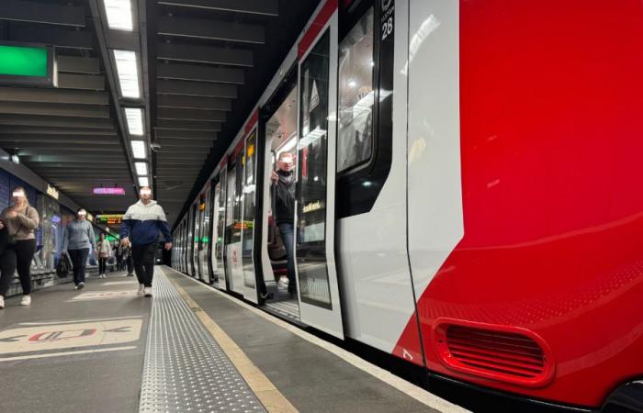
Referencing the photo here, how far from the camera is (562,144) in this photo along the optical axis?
1.50 m

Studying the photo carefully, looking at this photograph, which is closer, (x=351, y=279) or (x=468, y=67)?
(x=468, y=67)

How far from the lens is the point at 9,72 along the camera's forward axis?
223 inches

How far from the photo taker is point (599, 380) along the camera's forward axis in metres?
1.39

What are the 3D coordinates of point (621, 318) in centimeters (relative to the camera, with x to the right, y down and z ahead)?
(90, 34, 134)

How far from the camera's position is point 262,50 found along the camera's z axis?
5703mm

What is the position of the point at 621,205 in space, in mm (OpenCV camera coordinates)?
(910, -4, 1353)

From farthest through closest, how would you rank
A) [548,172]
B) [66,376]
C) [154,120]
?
[154,120]
[66,376]
[548,172]

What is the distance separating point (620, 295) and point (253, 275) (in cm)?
430

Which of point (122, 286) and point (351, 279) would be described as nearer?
point (351, 279)

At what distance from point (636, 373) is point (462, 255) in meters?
0.65

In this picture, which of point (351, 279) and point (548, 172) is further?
point (351, 279)

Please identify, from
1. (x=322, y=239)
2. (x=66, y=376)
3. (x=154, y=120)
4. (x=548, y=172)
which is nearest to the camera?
(x=548, y=172)

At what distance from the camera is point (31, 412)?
5.77 ft

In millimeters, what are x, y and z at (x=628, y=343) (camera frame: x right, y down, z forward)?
(911, 407, 1321)

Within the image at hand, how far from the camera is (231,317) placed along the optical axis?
4.09 metres

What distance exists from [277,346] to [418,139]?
1.56 metres

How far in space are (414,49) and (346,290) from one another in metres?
1.39

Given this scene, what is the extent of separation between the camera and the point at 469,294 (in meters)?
1.72

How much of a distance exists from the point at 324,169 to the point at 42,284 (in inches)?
380

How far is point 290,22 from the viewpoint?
4875 millimetres

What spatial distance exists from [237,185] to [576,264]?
6.00 m

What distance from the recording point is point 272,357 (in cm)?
250
